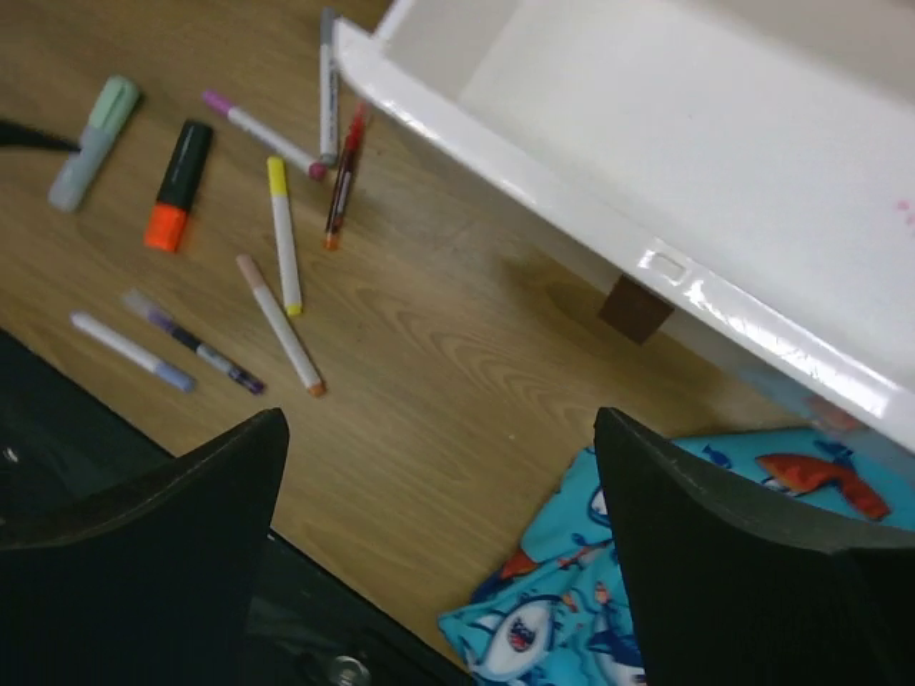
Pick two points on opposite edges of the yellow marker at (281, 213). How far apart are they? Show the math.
Physical size: about 12.4 cm
Endpoints: (275, 156), (294, 315)
Size in pixels = sqrt((294 - 275)^2 + (315 - 156)^2) = 160 px
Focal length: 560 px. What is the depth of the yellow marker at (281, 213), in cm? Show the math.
Distance = focal length * physical size / size in pixels = 560 * 12.4 / 160 = 43.4 cm
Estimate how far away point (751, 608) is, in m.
0.069
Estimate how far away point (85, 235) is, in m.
0.466
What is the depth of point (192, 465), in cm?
10.3
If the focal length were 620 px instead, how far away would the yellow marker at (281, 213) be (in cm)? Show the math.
Distance = focal length * physical size / size in pixels = 620 * 12.4 / 160 = 48.0 cm
